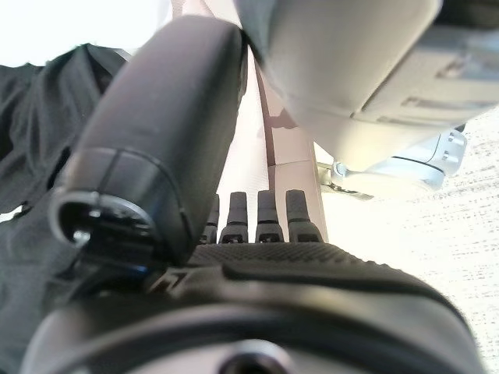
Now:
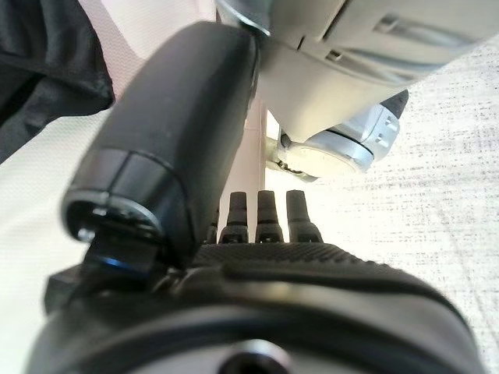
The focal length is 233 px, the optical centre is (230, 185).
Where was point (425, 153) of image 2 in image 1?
[494, 151]
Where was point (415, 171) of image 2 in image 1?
[487, 172]
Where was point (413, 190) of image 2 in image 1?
[489, 193]
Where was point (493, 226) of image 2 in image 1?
out of view
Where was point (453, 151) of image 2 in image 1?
out of view
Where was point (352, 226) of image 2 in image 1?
[426, 241]
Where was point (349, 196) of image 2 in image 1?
[416, 209]
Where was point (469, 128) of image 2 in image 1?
out of view
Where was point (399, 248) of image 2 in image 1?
[486, 259]
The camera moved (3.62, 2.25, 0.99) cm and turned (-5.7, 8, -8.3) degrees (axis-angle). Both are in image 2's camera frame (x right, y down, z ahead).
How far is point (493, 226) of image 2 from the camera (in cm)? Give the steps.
In image 1: out of view, so can't triangulate
Estimated depth ~ 44.2 cm
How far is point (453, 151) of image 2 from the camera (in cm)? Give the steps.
In image 1: out of view, so can't triangulate
Estimated depth ~ 46.4 cm
